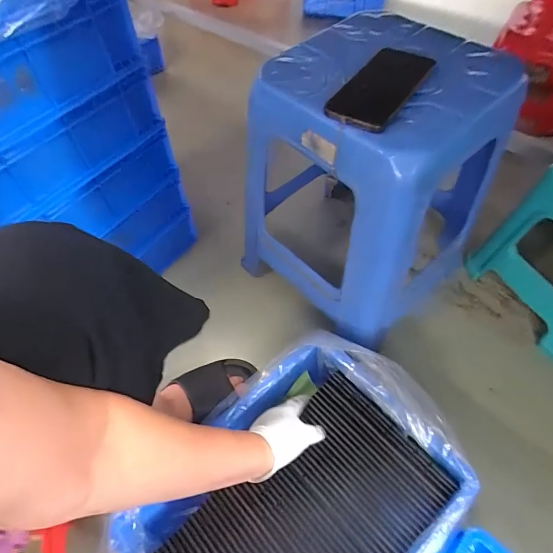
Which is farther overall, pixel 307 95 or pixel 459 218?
pixel 459 218

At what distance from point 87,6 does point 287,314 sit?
23.00 inches

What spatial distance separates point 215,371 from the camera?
2.142 feet

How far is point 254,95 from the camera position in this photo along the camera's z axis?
20.23 inches

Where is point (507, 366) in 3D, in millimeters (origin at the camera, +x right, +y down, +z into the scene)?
(449, 174, 736)

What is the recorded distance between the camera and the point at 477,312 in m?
0.759

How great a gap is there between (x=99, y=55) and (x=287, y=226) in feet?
1.814

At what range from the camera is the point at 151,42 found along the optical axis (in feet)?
3.898

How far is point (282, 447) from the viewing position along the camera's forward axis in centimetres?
46.0

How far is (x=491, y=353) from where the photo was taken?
2.456ft

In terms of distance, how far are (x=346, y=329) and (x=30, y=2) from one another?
599 millimetres

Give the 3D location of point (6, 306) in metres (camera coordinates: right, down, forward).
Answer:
(-0.209, 0.023, 0.293)

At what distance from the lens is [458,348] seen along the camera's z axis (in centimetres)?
76.2

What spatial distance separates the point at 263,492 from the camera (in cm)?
53.5

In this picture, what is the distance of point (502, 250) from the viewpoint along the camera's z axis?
69.7 cm

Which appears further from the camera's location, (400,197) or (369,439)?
(369,439)

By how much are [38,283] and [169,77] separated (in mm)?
1288

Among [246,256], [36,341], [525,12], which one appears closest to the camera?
[36,341]

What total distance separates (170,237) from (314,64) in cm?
47.9

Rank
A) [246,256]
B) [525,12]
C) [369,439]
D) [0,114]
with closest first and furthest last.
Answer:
1. [0,114]
2. [369,439]
3. [246,256]
4. [525,12]

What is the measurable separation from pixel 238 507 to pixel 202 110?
1336 millimetres

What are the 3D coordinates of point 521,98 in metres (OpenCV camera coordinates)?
(0.303, -0.220, 0.468)

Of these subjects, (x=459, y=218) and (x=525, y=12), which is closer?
(x=459, y=218)
